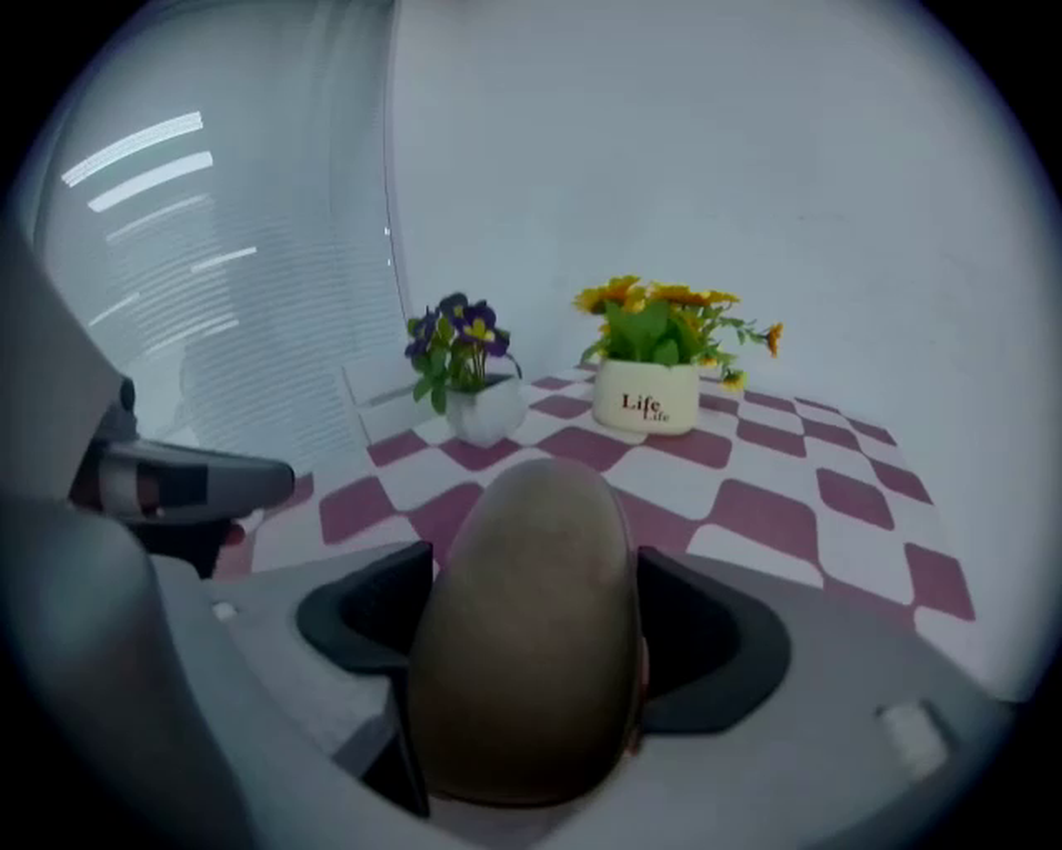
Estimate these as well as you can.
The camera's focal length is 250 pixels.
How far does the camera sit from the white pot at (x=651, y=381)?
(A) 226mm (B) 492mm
(A)
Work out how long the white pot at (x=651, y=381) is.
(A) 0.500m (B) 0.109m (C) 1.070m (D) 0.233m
(B)
